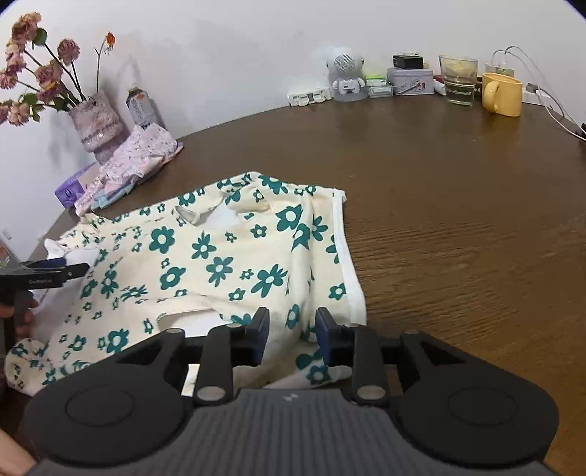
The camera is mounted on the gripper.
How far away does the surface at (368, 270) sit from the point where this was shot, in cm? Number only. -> 21.1
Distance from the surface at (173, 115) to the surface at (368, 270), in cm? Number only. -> 71.2
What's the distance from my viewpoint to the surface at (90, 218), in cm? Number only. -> 39.0
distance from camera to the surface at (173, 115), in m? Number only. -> 0.656
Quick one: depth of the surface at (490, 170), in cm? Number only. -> 26.7
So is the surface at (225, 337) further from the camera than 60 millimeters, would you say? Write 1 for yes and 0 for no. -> 1
